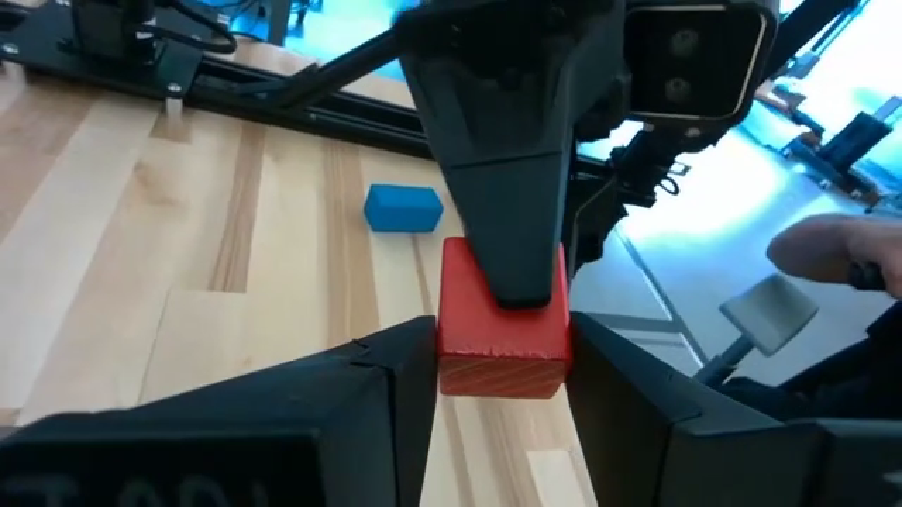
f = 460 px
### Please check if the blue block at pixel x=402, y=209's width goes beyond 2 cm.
Yes

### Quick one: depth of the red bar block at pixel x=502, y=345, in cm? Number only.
9.7

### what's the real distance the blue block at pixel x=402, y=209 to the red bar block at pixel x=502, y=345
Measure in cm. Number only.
30.4

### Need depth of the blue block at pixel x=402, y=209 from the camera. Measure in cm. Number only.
39.0

